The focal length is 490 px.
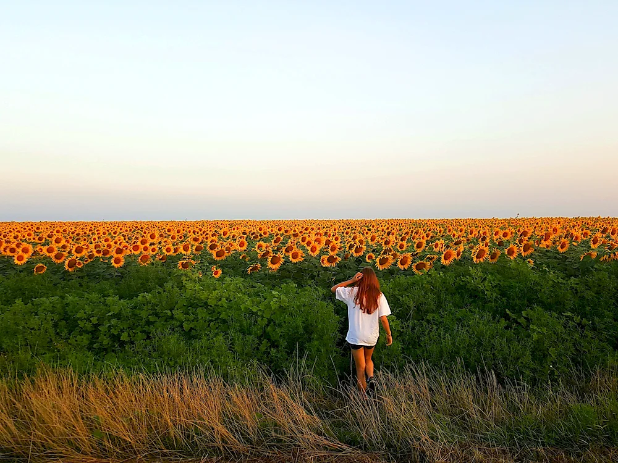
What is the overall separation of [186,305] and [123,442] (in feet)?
11.5

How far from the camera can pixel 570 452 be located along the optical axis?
6375 mm

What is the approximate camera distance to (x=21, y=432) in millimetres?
6414

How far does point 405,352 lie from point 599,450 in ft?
11.5

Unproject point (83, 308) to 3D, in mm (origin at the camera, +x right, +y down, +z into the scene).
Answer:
(-4305, 1482, 9406)

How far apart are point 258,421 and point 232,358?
195 centimetres

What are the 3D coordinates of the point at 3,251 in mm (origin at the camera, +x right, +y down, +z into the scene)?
(-9715, 639, 15648)

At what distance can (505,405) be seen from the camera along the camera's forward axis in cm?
752

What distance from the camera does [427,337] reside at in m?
9.30

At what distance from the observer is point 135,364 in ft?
27.4

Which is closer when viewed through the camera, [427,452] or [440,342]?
[427,452]

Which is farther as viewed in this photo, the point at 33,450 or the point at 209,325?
the point at 209,325

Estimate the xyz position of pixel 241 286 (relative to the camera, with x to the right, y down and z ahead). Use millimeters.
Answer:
(-1450, 1172, 10547)

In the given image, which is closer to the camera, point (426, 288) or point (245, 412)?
point (245, 412)

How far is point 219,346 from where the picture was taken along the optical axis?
28.1 ft

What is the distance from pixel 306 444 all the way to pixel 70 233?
21.9 metres

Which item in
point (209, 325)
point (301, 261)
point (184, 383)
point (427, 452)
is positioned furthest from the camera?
point (301, 261)

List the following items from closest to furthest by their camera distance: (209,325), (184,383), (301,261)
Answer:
1. (184,383)
2. (209,325)
3. (301,261)

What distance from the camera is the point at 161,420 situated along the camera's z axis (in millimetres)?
6613

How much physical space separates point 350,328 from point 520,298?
15.0 feet

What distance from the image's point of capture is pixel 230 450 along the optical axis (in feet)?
20.7

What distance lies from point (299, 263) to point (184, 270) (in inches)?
119

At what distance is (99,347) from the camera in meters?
8.91
